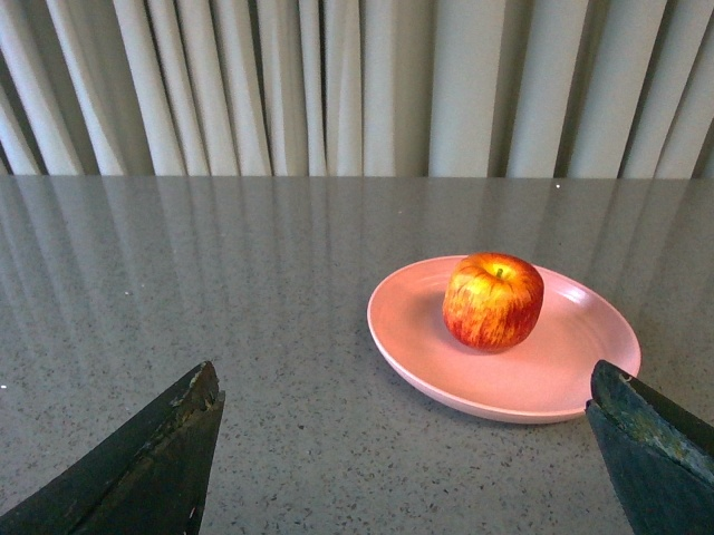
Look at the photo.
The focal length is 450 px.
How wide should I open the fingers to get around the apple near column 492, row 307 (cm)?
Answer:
6cm.
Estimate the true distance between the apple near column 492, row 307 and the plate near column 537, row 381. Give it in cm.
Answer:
6cm.
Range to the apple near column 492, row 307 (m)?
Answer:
0.30m.
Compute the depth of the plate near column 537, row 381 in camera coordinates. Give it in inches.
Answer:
12in.
